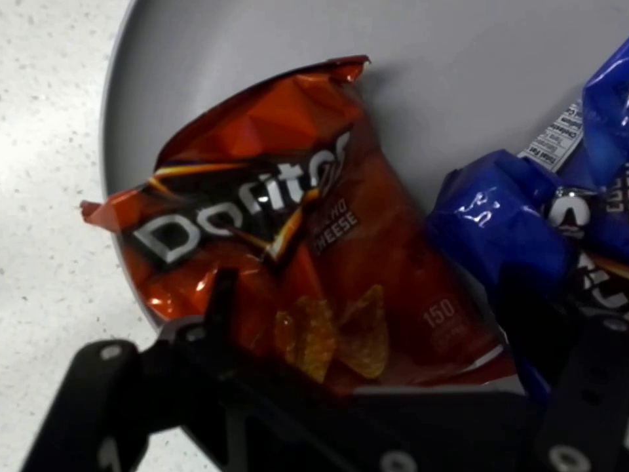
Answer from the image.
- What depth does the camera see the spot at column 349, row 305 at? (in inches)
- 6.8 inches
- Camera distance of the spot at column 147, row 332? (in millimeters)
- 225 millimeters
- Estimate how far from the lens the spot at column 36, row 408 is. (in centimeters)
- 23.4 centimeters
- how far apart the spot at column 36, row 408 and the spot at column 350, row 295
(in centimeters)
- 17.8 centimeters
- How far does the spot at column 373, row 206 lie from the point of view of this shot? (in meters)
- 0.184 meters
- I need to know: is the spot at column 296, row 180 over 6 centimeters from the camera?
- yes
